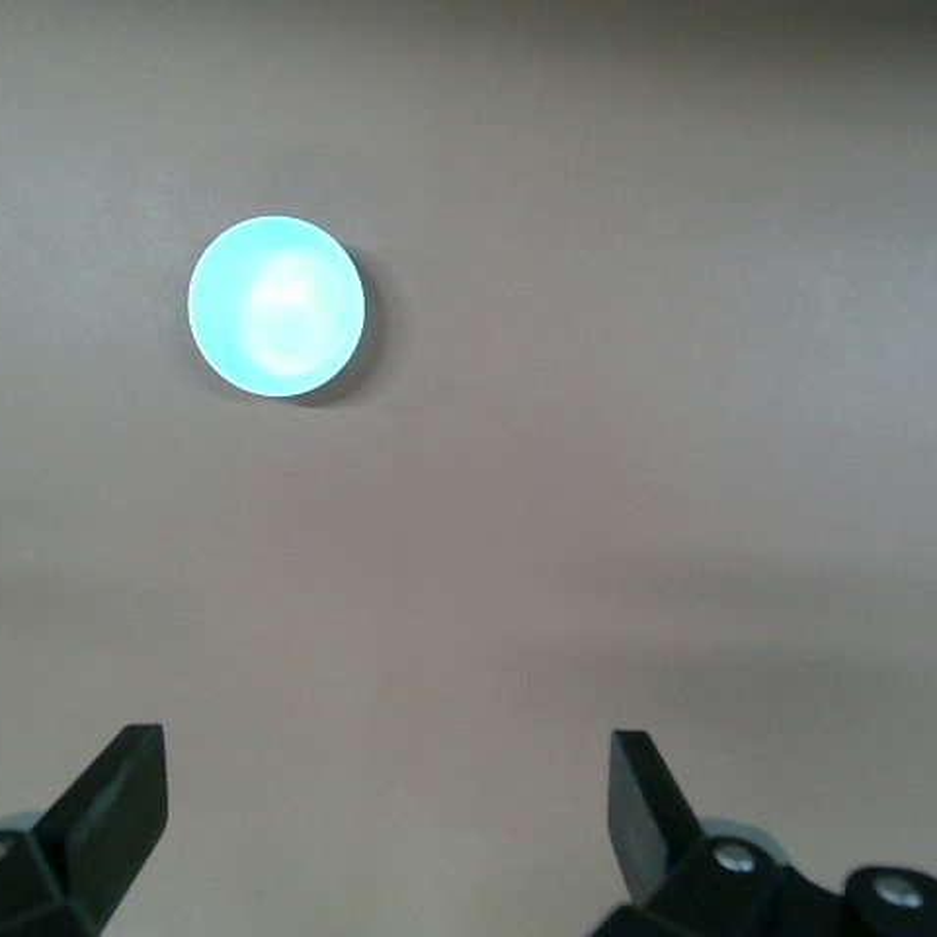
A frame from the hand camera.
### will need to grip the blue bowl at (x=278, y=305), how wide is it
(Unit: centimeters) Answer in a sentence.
The blue bowl at (x=278, y=305) has a width of 12.1 centimeters.

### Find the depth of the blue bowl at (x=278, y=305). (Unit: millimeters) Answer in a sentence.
Seen from the camera, the blue bowl at (x=278, y=305) lies at a depth of 545 millimeters.

